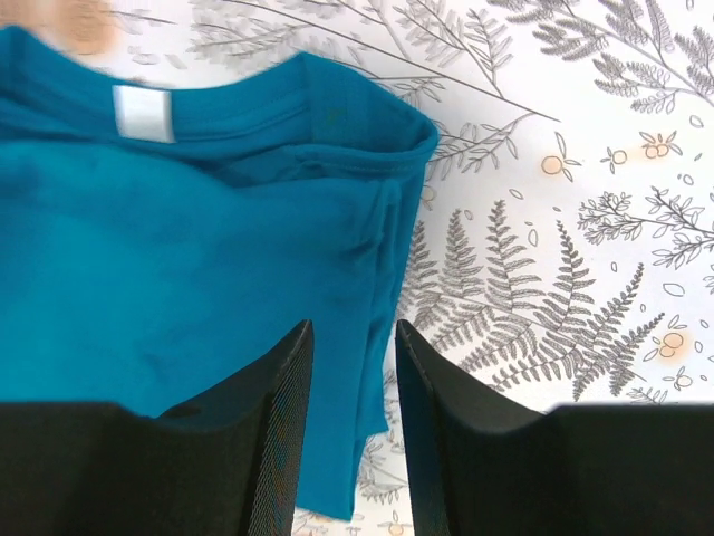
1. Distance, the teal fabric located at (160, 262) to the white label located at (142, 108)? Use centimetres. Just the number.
7.4
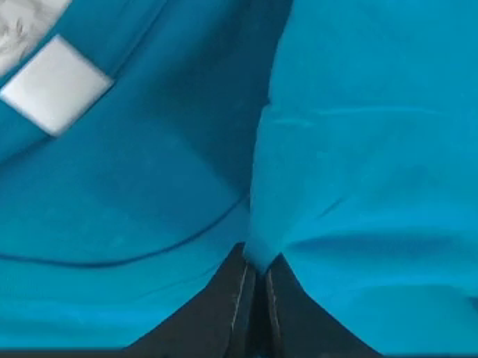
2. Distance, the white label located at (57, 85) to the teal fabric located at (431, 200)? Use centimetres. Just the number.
16.0
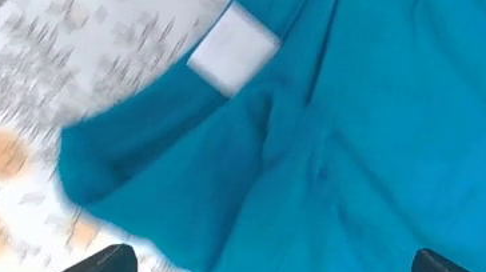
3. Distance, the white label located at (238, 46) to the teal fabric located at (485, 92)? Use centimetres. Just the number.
9.7
